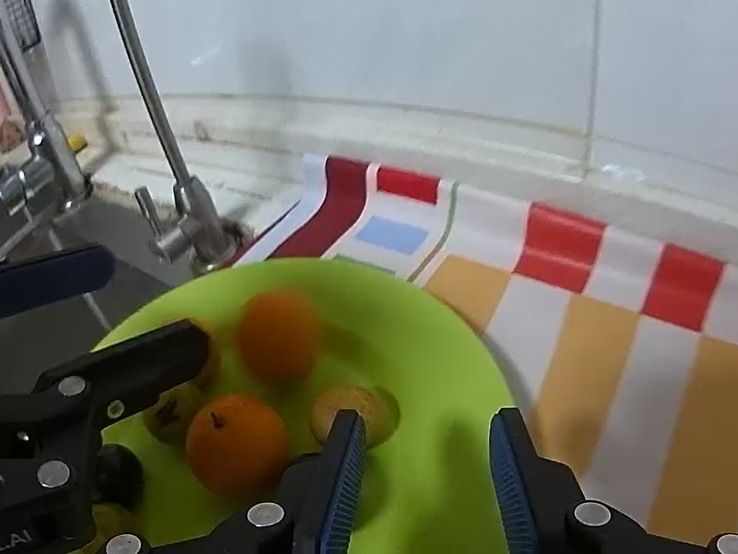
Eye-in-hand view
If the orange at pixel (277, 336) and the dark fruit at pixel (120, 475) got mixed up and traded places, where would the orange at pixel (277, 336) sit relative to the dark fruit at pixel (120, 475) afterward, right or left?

left

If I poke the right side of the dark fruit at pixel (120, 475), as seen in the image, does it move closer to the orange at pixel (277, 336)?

no

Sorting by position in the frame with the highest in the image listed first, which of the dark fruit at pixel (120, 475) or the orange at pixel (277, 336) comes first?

the orange

